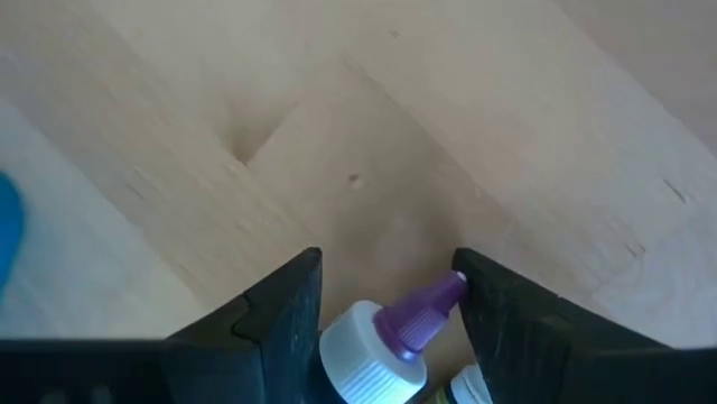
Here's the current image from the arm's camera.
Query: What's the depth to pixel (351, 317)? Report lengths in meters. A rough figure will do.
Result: 0.08
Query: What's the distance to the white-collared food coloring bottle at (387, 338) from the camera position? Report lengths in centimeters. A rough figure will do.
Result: 8
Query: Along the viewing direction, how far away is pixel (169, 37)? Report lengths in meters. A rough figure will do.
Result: 0.11
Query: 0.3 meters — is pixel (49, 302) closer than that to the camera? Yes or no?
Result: Yes
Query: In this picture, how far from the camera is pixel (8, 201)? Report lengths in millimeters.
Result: 127
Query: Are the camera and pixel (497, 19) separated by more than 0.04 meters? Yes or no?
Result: Yes
